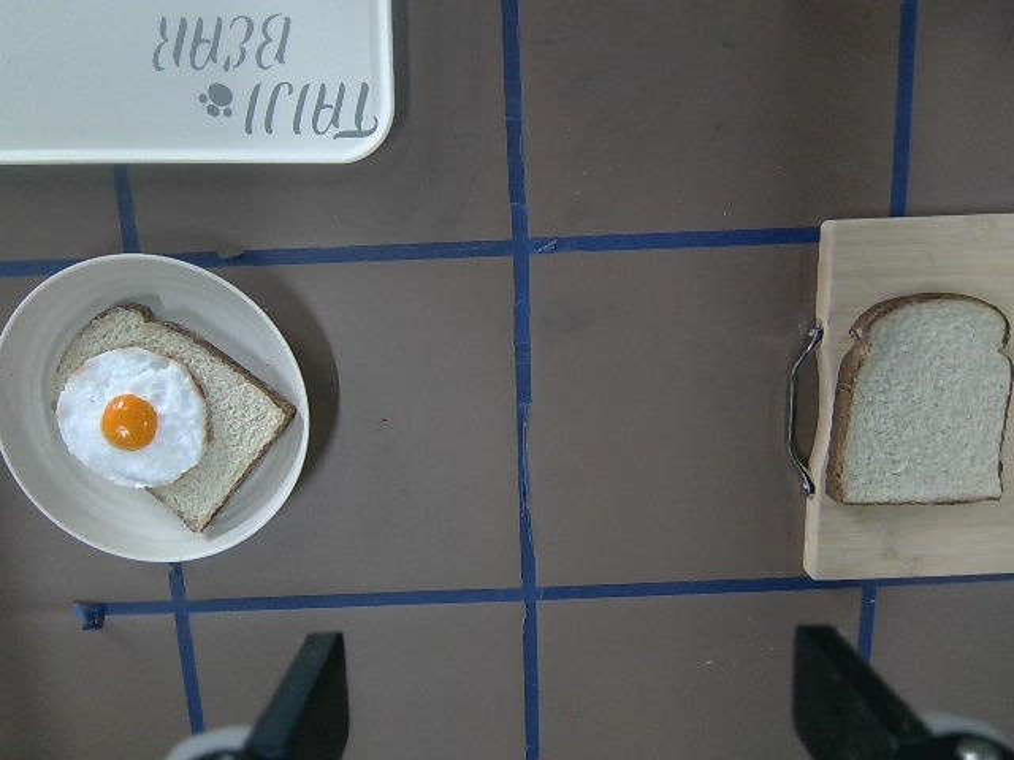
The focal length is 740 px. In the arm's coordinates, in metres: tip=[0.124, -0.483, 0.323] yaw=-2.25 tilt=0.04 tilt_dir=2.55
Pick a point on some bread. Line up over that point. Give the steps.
Bread: at (924, 376)
Where the gripper would land: (528, 395)
Error right in the picture ~ 0.247 m
Error up in the picture ~ 0.011 m
Picture right, in the arm's axes = (cos(yaw), sin(yaw)) = (cos(-2.25), sin(-2.25)) = (-0.628, -0.778)
Picture up, in the arm's axes = (-sin(yaw), cos(yaw)) = (0.778, -0.628)
Move = error right * picture right + error up * picture up = 0.247 * (-0.628, -0.778) + 0.011 * (0.778, -0.628) = (-0.147, -0.199) m
Goal = tip + move = (0.124, -0.483) + (-0.147, -0.199) = (-0.023, -0.682) m
Length of the move = sqrt((-0.147)**2 + (-0.199)**2) = 0.247 m
Lined up before the move (within 0.02 m)? 0.247 >= 0.02, so no
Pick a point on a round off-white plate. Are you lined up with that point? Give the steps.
Round off-white plate: at (121, 521)
Where the gripper would land: (528, 395)
Error right in the picture ~ -0.270 m
Error up in the picture ~ -0.078 m
Picture right, in the arm's axes = (cos(yaw), sin(yaw)) = (cos(-2.25), sin(-2.25)) = (-0.628, -0.778)
Picture up, in the arm's axes = (-sin(yaw), cos(yaw)) = (0.778, -0.628)
Move = error right * picture right + error up * picture up = -0.270 * (-0.628, -0.778) + (-0.078) * (0.778, -0.628) = (0.109, 0.259) m
Goal = tip + move = (0.124, -0.483) + (0.109, 0.259) = (0.233, -0.224) m
Length of the move = sqrt(0.109**2 + 0.259**2) = 0.281 m
Lined up (within 0.02 m)? 0.281 >= 0.02, so no
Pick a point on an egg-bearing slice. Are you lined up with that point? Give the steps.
Egg-bearing slice: at (132, 415)
Where the gripper would land: (528, 395)
Error right in the picture ~ -0.246 m
Error up in the picture ~ -0.003 m
Picture right, in the arm's axes = (cos(yaw), sin(yaw)) = (cos(-2.25), sin(-2.25)) = (-0.628, -0.778)
Picture up, in the arm's axes = (-sin(yaw), cos(yaw)) = (0.778, -0.628)
Move = error right * picture right + error up * picture up = -0.246 * (-0.628, -0.778) + (-0.003) * (0.778, -0.628) = (0.152, 0.193) m
Goal = tip + move = (0.124, -0.483) + (0.152, 0.193) = (0.276, -0.290) m
Length of the move = sqrt(0.152**2 + 0.193**2) = 0.246 m
Lined up (within 0.02 m)? 0.246 >= 0.02, so no
